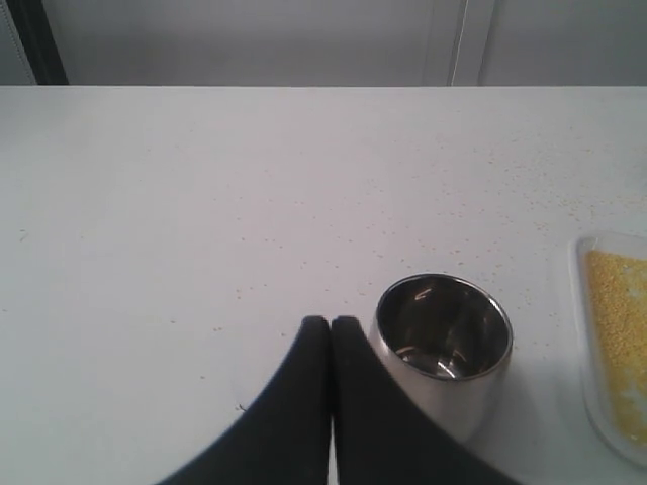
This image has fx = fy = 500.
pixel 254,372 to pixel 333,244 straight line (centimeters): 13.3
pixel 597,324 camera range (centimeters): 33.5
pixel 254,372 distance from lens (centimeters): 30.4
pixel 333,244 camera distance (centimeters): 40.2
